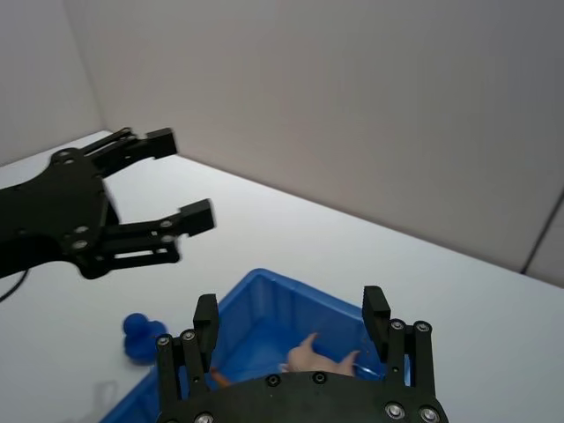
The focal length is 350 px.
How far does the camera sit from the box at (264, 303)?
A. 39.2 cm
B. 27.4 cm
A
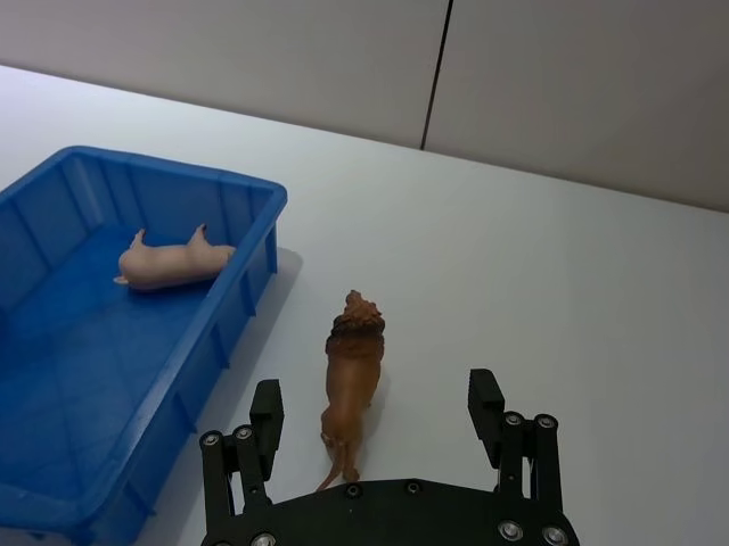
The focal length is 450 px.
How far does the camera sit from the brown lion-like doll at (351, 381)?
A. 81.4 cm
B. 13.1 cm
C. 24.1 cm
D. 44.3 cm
C
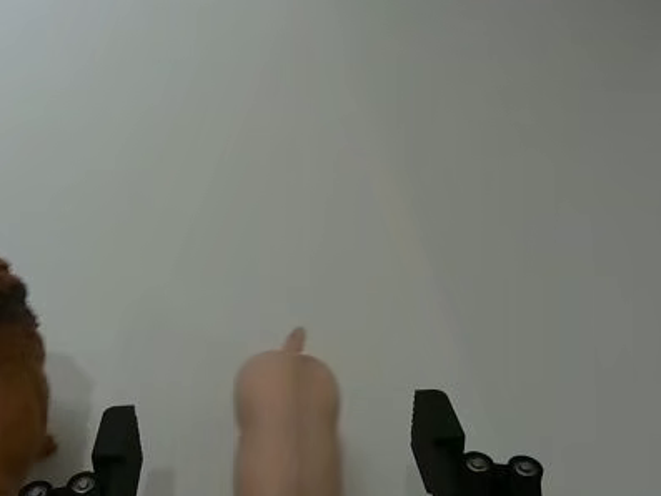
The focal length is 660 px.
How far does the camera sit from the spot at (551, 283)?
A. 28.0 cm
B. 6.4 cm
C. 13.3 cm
A
